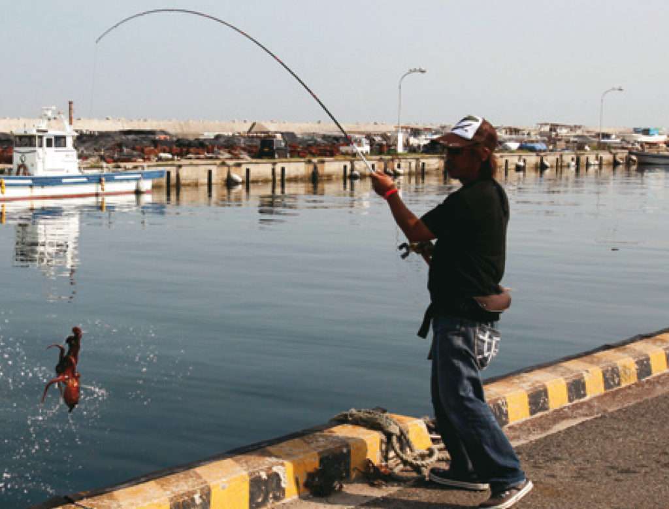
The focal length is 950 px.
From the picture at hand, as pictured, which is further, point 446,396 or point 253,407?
point 253,407

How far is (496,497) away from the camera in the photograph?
493 cm

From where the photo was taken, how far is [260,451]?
212 inches

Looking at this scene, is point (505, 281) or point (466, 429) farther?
point (505, 281)

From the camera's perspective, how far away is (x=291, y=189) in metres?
51.6

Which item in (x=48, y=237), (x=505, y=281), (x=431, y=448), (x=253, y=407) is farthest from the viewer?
(x=48, y=237)

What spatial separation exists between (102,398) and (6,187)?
31.1 m

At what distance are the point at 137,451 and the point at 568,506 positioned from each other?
159 inches

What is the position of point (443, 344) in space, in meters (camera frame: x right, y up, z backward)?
(0.58, -0.47, -5.03)

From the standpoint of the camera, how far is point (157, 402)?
931 cm

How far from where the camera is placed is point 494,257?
5.03 metres

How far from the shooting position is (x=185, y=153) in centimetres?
6378

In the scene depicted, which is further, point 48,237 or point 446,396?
point 48,237

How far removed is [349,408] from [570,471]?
3.86 m

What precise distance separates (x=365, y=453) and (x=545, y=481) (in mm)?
1037

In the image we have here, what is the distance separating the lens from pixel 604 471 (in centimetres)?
543

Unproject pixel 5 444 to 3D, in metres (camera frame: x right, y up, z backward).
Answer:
(-2.73, -1.58, -7.89)

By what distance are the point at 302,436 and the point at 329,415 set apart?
3.21 metres

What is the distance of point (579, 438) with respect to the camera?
19.9ft

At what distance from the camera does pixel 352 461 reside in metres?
5.49

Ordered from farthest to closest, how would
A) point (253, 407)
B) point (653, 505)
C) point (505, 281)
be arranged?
point (505, 281) → point (253, 407) → point (653, 505)

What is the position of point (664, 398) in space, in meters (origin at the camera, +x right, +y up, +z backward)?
(2.46, -1.07, -7.10)

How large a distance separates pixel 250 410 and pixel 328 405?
30.1 inches
